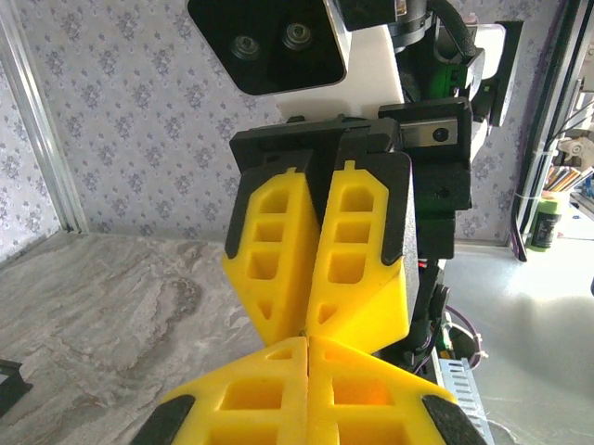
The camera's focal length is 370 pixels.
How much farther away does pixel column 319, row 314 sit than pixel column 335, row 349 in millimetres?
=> 22
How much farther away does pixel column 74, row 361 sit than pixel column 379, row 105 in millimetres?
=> 350
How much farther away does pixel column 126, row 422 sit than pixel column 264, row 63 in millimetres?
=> 302
